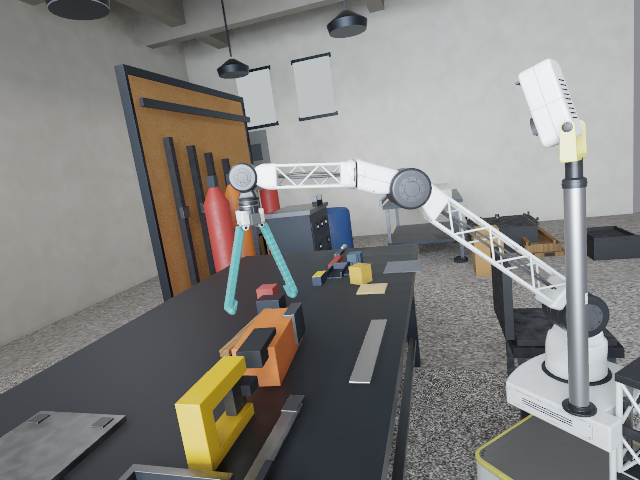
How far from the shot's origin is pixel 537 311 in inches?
85.43

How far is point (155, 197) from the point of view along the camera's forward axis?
4.025 metres

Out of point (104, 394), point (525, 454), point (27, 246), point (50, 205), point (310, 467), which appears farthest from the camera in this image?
point (50, 205)

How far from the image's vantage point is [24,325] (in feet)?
15.318

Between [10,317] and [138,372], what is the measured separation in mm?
4253

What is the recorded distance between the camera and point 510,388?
54.37 inches

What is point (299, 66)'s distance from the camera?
761.0 cm

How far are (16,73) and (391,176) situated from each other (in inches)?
217.33

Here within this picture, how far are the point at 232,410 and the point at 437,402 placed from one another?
175.4 centimetres

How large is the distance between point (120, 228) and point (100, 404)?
5.570 meters

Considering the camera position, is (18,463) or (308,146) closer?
(18,463)

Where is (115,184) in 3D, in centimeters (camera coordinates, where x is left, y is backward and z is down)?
(310.1, -616.3, -84.2)

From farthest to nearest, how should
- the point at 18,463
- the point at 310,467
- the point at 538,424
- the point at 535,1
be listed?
the point at 535,1 → the point at 538,424 → the point at 18,463 → the point at 310,467

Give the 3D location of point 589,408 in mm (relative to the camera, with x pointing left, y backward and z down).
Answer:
(-785, -1184, 491)

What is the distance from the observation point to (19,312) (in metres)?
4.626

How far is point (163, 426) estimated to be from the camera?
1.049 metres

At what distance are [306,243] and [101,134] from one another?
147.84 inches

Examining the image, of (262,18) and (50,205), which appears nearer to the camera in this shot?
(50,205)

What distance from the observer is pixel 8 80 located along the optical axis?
4.714 metres

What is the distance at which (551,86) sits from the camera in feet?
3.403

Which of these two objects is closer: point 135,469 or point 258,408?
point 135,469

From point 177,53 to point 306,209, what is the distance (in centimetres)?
547.7

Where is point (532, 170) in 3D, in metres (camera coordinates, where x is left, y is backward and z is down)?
(-3.646, -6.973, -1.192)
